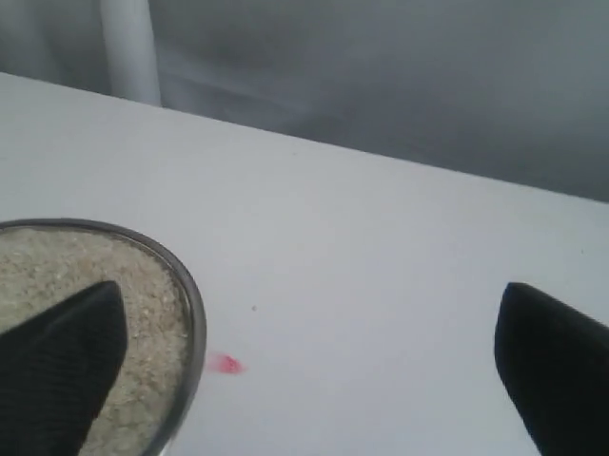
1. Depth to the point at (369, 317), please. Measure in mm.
321 millimeters, roughly.
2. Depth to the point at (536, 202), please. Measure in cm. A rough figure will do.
Close to 45 centimeters.
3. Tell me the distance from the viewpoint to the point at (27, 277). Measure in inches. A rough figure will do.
Maybe 12 inches.
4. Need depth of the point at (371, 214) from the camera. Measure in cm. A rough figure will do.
The point at (371, 214) sits about 42 centimeters away.
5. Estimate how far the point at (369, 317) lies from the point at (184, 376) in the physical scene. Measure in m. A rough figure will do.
Just about 0.13 meters.
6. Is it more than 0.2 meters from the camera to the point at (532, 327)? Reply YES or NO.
NO
